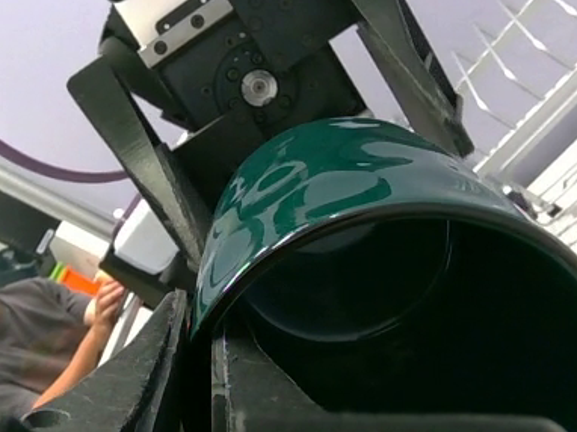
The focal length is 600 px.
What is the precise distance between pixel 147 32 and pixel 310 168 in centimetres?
16.4

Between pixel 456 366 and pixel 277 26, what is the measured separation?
0.158 metres

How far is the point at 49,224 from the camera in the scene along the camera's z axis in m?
0.972

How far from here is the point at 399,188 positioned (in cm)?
11.6

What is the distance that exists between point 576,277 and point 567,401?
0.035 m

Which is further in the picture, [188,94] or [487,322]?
[188,94]

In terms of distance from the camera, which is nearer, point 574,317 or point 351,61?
point 574,317

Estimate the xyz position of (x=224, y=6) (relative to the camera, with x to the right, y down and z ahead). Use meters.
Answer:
(-0.028, -0.091, 0.257)

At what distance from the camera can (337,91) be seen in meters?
0.276

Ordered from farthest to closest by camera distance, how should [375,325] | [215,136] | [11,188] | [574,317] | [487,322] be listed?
[11,188], [215,136], [375,325], [487,322], [574,317]

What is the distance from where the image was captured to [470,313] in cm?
17.2

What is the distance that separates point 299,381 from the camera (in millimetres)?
172

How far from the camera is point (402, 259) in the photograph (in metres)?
0.193

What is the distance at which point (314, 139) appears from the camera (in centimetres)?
15.8

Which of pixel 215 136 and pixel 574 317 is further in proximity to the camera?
pixel 215 136

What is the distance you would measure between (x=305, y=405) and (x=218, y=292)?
0.040m

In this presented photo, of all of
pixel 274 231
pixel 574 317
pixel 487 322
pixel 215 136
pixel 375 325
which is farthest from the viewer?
pixel 215 136

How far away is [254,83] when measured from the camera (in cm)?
27.0

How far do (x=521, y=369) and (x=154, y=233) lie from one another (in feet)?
1.427

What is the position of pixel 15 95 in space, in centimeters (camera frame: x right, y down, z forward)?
(-38.2, -16.9, 79.7)

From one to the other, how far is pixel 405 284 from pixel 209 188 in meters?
0.111

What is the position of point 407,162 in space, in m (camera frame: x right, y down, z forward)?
(0.025, -0.012, 0.132)

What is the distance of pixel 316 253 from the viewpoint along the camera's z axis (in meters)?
0.190
